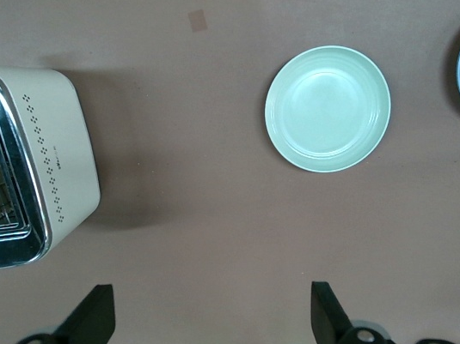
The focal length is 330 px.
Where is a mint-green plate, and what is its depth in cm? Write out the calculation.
Position in the image: (328, 103)
Edge pixels: (327, 46), (327, 172)
Size in the image = 172 - 46 = 126 px
Actual size ~ 19.9 cm
Distance from the camera = focal length * actual size / size in the image = 330 * 19.9 / 126 = 52.1 cm
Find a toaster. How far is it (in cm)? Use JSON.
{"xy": [25, 156], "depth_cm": 38.4}
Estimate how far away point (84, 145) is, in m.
0.520
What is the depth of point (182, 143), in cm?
56.1
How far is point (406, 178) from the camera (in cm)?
57.6
